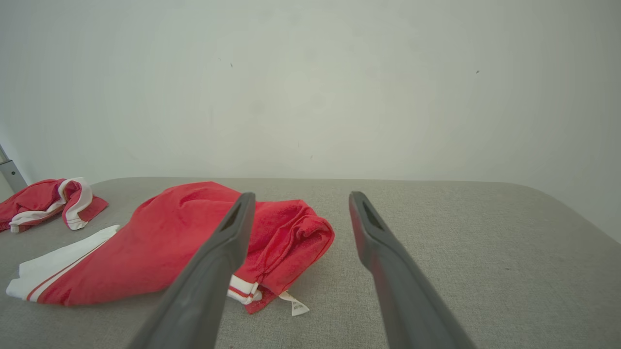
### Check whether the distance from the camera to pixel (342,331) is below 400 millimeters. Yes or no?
Yes

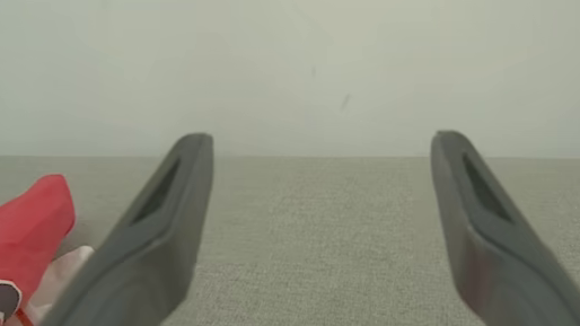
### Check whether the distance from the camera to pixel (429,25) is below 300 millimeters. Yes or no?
No

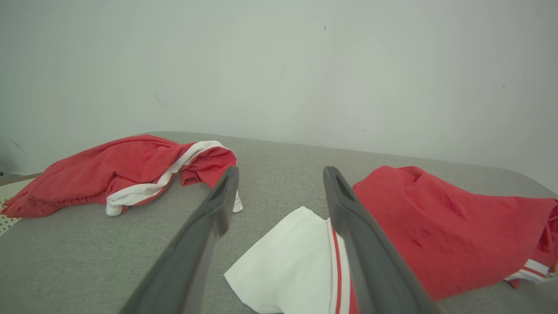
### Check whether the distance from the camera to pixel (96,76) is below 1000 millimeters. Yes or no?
Yes

